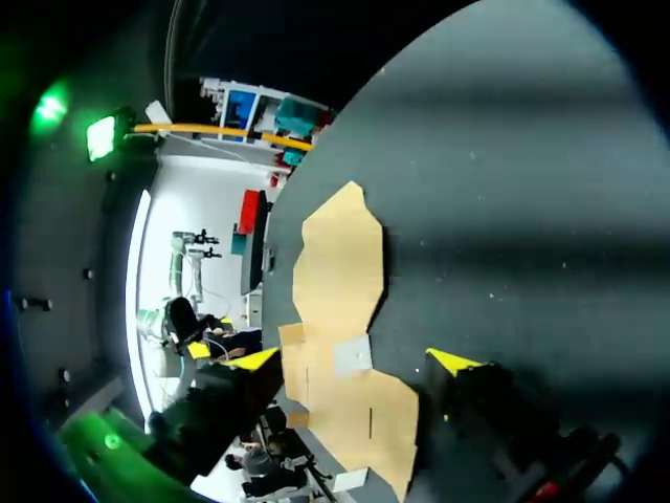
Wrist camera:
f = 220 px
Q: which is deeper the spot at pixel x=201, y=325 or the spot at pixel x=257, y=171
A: the spot at pixel x=257, y=171
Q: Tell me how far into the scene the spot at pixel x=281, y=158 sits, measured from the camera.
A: 3.16 meters
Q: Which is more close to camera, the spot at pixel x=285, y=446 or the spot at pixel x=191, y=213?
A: the spot at pixel x=285, y=446
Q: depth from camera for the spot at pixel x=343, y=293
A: 0.26 meters
